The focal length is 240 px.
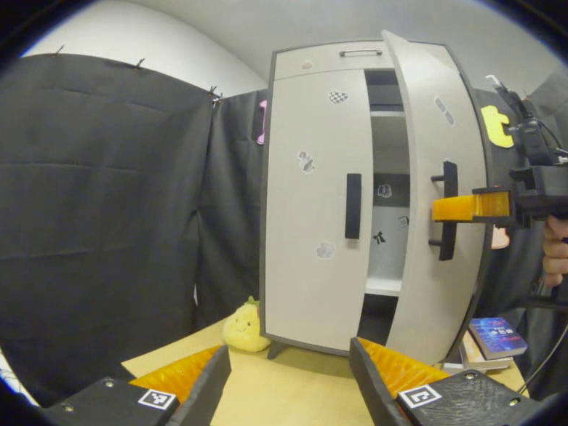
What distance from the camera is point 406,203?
27.62 inches

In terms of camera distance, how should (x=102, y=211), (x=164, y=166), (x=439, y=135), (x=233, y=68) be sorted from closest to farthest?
(x=439, y=135) → (x=102, y=211) → (x=164, y=166) → (x=233, y=68)

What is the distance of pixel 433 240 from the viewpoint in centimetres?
35.4

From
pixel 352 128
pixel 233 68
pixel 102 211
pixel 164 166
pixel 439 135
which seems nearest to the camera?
pixel 439 135

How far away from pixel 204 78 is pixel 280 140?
151.8cm

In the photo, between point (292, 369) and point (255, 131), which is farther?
point (255, 131)

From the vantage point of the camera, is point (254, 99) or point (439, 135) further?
point (254, 99)

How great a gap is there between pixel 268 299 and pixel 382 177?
0.58 m

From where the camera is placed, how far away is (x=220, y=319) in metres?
1.18

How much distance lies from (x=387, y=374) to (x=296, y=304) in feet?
1.61

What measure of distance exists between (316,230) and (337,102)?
36.2cm

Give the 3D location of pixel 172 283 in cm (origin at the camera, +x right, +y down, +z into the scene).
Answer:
(-58.3, 40.8, 105.9)

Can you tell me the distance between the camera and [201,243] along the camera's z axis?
123.6 centimetres

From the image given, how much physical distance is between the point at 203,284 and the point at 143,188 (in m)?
0.69

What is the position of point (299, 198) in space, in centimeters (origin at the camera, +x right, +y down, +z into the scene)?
(3.6, -3.8, 54.7)

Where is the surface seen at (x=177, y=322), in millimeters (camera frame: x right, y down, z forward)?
(-589, 667, 1045)

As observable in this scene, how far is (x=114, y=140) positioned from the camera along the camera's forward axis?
33.88 inches

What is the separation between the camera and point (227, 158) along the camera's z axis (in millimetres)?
1208

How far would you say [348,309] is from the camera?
49.3 cm

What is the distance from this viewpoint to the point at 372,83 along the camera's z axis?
524mm

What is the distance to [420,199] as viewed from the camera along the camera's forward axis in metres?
0.36

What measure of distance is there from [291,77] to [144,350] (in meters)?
1.52

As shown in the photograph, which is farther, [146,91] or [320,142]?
[146,91]
